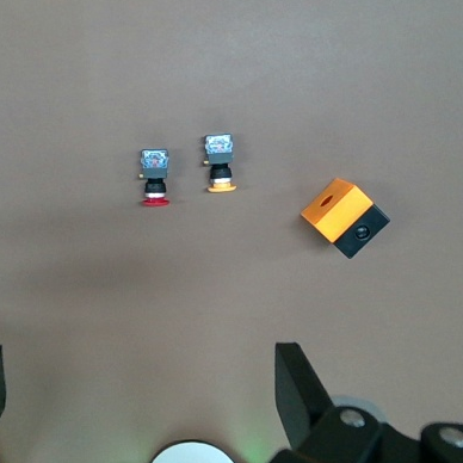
the orange block at (340, 205) breadth: 7.1 cm.
the orange block at (340, 205) depth (from camera): 57.4 cm.
